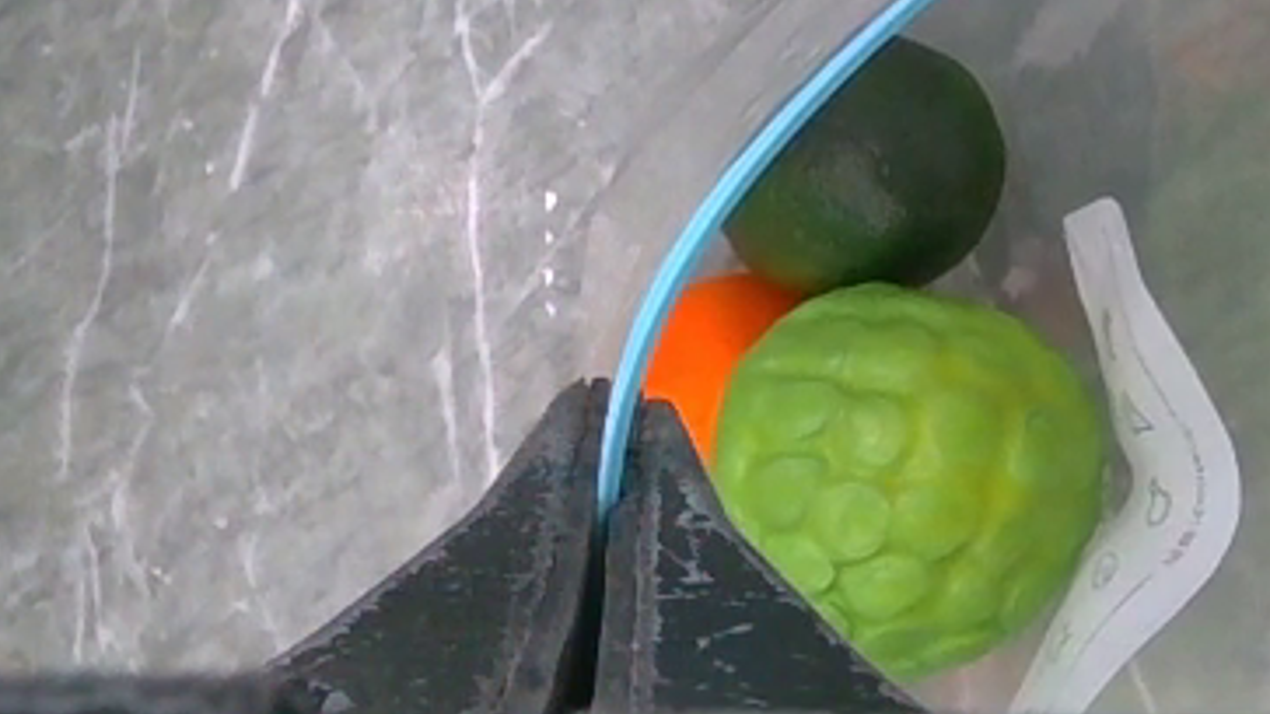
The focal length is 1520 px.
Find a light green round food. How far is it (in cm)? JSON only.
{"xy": [911, 460], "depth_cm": 25.5}
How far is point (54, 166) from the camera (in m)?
0.468
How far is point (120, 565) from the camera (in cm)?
44.8
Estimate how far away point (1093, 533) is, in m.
0.263
